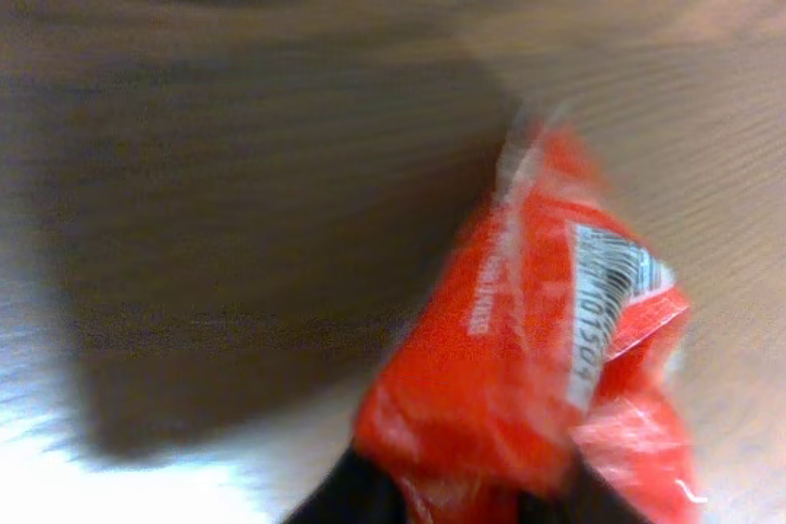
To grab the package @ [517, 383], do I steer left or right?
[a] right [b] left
[a] right
